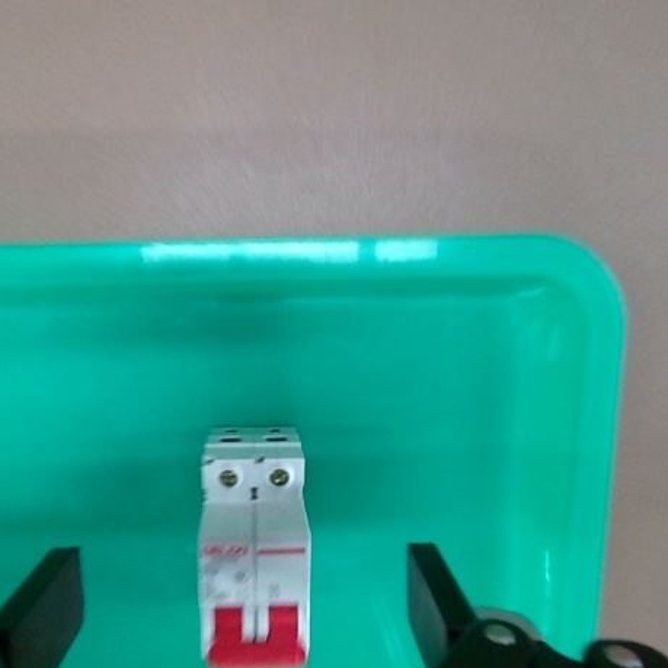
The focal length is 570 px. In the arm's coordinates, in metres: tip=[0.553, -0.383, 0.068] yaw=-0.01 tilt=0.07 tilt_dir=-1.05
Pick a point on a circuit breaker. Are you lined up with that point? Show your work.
Circuit breaker: at (253, 546)
Going straight down, the gripper lands at: (244, 533)
Error right in the image ≈ 0.003 m
Error up in the image ≈ -0.004 m
Image right, in the arm's axes = (cos(yaw), sin(yaw)) = (cos(-0.01), sin(-0.01)) = (1.000, -0.010)
Image up, in the arm's axes = (-sin(yaw), cos(yaw)) = (0.010, 1.000)
Move = error right × image right + error up × image up = 0.003 × (1.000, -0.010) + (-0.004) × (0.010, 1.000) = (0.003, -0.004) m
Goal = tip + move = (0.553, -0.383) + (0.003, -0.004) = (0.556, -0.387) m
Distance to move = √(0.003² + (-0.004)²) = 0.005 m
Lined up (within 0.02 m)? 0.005 < 0.02, so yes
